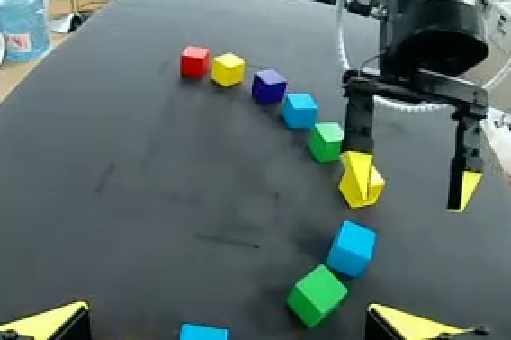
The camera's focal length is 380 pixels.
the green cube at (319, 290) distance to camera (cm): 26.0
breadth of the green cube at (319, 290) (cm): 4.0
